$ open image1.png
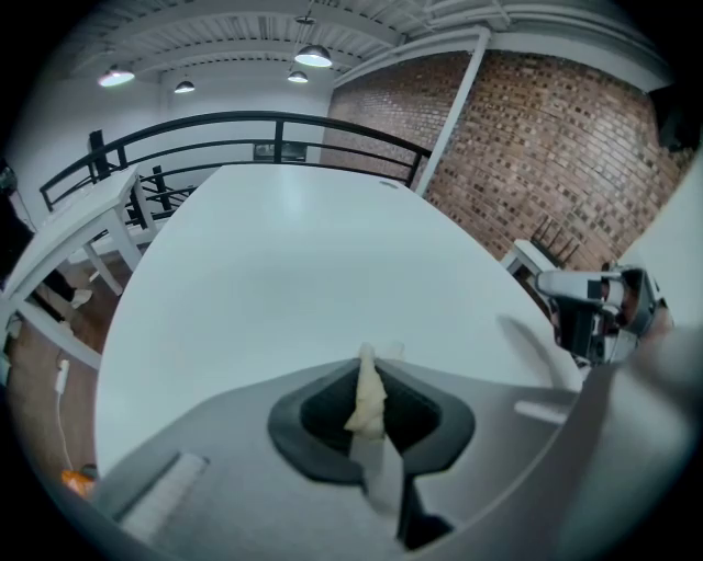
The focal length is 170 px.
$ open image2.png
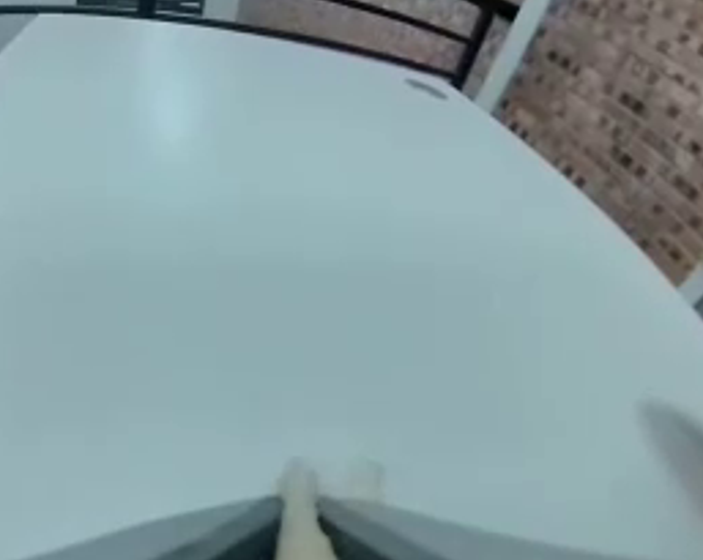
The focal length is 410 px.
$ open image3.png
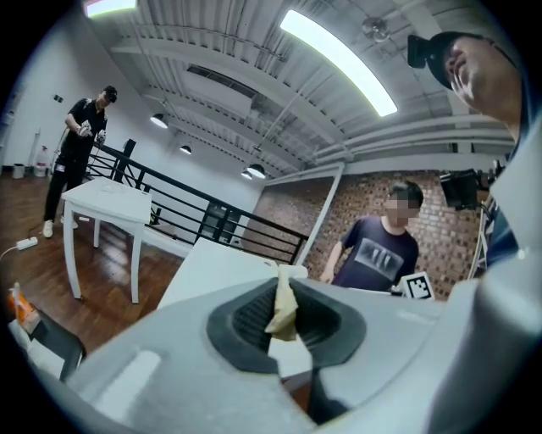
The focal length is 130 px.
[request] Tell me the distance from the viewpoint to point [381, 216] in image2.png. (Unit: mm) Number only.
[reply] 249
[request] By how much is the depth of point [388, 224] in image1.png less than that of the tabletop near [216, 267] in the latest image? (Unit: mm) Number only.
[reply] 282
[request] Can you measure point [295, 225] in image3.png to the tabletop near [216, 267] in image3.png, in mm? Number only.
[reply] 2470
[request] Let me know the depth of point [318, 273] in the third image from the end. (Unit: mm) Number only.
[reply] 156
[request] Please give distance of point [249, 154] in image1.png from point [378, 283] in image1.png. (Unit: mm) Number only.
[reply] 5525
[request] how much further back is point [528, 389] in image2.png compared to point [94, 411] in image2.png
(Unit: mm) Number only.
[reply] 83
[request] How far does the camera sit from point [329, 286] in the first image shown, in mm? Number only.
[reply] 148
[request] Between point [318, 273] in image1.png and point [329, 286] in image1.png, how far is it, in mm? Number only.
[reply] 19
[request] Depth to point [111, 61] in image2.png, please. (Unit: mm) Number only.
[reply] 297
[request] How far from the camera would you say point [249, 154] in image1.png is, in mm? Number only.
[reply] 3409
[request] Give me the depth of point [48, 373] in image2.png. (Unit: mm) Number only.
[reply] 102
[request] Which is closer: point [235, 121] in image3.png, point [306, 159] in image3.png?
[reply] point [235, 121] in image3.png
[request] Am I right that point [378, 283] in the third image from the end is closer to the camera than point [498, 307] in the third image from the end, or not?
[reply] yes
